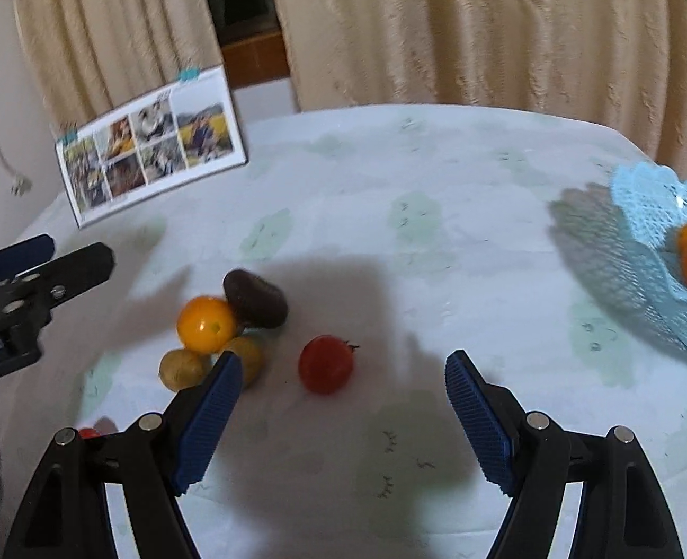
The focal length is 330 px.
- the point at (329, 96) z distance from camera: 25.0 inches
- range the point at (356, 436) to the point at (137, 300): 8.2 inches
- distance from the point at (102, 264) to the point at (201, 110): 12.8 inches
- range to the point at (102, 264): 4.7 inches
